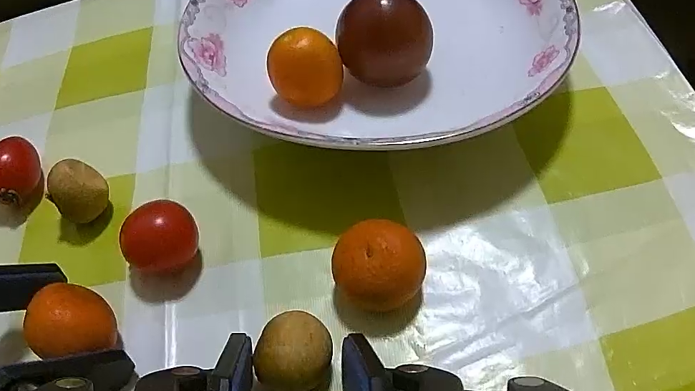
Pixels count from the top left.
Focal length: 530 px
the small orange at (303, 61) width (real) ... 30 millimetres
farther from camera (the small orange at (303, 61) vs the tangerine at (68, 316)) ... The small orange
